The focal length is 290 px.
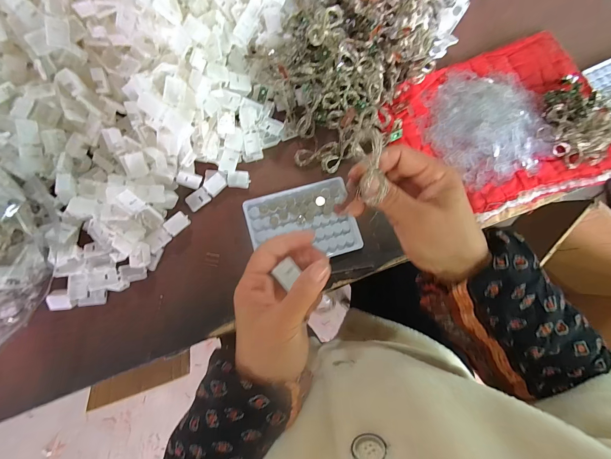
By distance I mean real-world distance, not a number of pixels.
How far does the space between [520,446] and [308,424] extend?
145mm

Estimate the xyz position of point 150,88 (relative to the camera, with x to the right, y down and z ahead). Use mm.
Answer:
(-162, -147, 299)

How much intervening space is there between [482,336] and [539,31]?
0.466 m

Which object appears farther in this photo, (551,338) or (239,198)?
(239,198)

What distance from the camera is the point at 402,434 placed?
0.201 metres

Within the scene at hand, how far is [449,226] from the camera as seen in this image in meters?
0.217

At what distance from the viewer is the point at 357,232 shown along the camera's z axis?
0.359m

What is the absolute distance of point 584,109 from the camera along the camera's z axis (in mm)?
366

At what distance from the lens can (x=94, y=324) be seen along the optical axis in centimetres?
32.9

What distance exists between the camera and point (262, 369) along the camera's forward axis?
0.224 m

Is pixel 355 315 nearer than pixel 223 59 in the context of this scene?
No

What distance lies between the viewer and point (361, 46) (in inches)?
14.20

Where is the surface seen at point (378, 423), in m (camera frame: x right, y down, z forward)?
(0.055, 0.147, 0.216)

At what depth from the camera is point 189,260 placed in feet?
1.139

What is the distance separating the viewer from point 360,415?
0.751 ft

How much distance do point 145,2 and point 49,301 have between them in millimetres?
330

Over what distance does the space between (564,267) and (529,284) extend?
2.405ft

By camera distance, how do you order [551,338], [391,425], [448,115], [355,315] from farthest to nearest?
[355,315], [448,115], [551,338], [391,425]

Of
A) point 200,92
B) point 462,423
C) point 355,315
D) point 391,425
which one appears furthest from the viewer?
point 355,315

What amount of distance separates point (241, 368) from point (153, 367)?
0.694 m

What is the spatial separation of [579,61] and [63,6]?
2.208 ft

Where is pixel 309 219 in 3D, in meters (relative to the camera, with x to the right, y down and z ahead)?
(0.005, -0.012, 0.358)

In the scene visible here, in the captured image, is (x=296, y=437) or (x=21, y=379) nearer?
(x=296, y=437)
